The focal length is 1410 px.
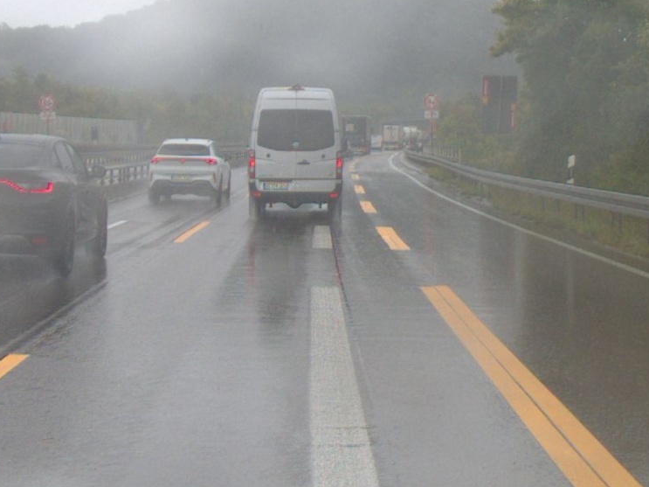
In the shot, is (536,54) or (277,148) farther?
(536,54)

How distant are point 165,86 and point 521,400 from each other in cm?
2688

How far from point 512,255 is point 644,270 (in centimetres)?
5127

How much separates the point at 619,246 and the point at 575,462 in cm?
1566

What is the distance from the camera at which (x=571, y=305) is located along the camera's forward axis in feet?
92.1

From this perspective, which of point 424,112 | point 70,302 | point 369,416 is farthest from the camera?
point 424,112

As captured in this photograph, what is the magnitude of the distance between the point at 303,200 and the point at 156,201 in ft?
23.2

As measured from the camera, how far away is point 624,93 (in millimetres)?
39420

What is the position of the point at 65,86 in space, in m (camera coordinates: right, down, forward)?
(-12.31, -7.13, 67.15)

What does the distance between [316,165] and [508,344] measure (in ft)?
58.6

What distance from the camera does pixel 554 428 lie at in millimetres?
7673

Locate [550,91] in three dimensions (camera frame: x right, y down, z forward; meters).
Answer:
(8.16, -5.23, 50.54)

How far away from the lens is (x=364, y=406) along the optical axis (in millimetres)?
8225

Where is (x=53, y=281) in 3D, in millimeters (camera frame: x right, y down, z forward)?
(-2858, 369, 15032)

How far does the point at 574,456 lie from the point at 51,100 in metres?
62.3

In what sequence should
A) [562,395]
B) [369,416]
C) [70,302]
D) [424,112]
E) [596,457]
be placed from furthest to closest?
[424,112] > [70,302] > [562,395] > [369,416] > [596,457]

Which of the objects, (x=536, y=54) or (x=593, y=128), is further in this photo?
(x=536, y=54)

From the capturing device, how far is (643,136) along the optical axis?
38.6 meters

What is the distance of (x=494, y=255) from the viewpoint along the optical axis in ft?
225

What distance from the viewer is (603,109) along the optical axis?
44.6m

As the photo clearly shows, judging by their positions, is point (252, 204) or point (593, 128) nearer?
point (252, 204)

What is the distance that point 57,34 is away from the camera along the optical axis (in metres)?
66.7

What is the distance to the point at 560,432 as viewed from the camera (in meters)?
7.51
